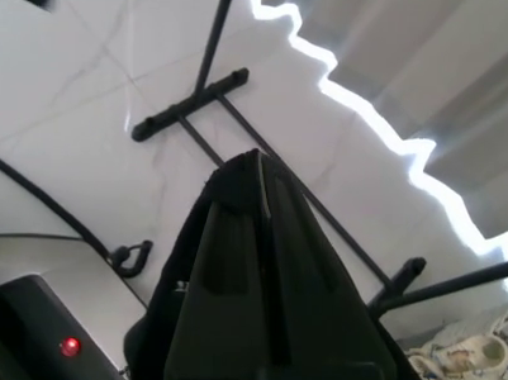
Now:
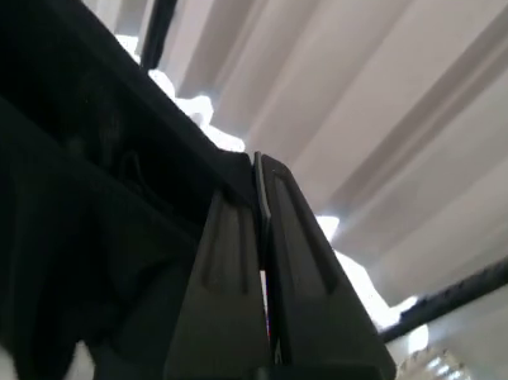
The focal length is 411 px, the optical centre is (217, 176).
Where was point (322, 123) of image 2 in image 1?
[432, 31]
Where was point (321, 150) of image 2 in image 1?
[426, 63]
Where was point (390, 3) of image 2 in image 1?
out of view
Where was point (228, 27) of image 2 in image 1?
out of view
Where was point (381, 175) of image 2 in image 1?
[499, 94]
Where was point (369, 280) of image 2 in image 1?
[462, 210]
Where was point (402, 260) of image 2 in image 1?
[507, 191]
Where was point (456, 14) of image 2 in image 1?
out of view
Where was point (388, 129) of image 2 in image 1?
out of view
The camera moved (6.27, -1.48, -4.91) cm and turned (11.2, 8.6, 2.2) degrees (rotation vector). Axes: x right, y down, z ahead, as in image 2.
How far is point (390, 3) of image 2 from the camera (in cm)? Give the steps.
Match in image 1: out of view, so can't triangulate
Estimated depth: about 94.2 cm
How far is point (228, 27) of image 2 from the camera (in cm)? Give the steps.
Match in image 1: out of view, so can't triangulate
Estimated depth: about 129.6 cm
